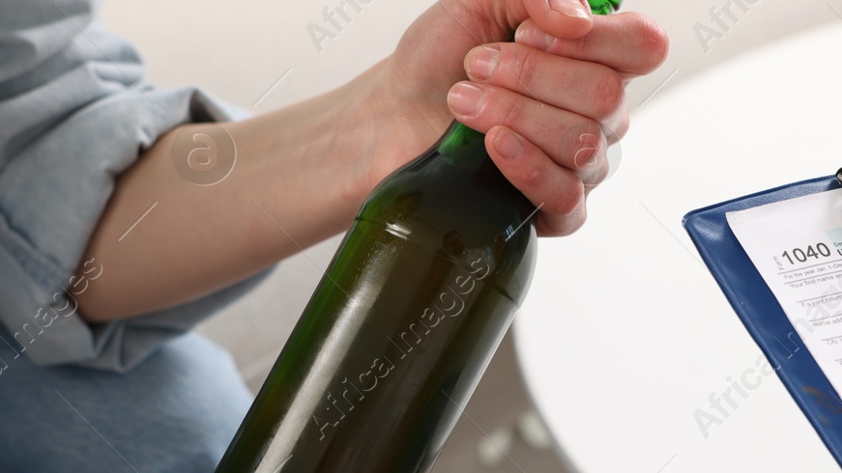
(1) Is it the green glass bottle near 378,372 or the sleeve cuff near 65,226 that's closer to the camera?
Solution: The green glass bottle, by the look of it.
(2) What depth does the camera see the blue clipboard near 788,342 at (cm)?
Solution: Somewhere near 53.2 cm.
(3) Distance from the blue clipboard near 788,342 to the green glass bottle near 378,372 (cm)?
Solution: approx 13.8 cm
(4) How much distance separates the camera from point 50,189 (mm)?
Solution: Maybe 705 mm.
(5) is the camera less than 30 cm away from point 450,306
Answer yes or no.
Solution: No
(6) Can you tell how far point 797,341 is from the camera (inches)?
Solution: Roughly 21.0 in from the viewpoint.
